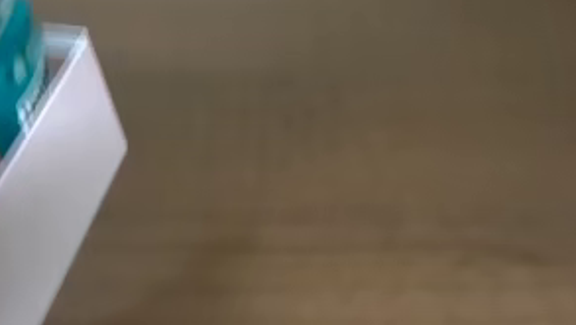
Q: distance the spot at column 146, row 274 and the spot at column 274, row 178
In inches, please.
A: About 3.8 in
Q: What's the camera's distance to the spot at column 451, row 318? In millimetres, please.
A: About 328 mm
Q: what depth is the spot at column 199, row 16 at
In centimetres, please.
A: About 50.7 cm
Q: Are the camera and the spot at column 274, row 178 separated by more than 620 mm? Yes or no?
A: No
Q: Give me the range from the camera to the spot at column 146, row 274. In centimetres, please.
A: About 35.6 cm
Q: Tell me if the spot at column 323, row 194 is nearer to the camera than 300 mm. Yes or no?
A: No
